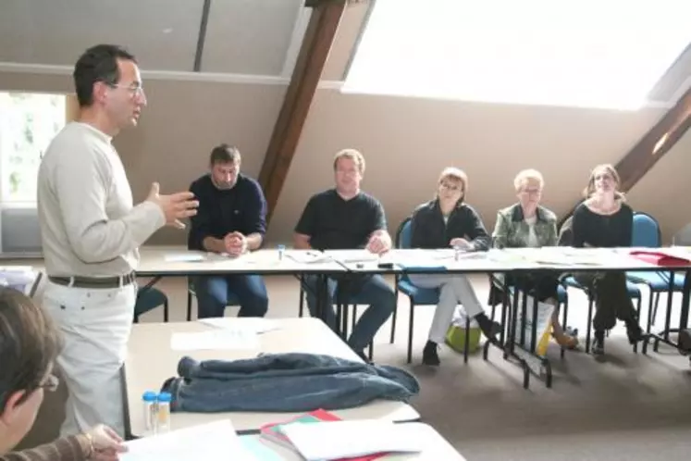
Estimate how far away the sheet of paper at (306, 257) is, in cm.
383.8
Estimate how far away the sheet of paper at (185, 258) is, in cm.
368.2
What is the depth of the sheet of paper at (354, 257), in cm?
387.3
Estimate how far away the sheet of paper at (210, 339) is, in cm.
227.7
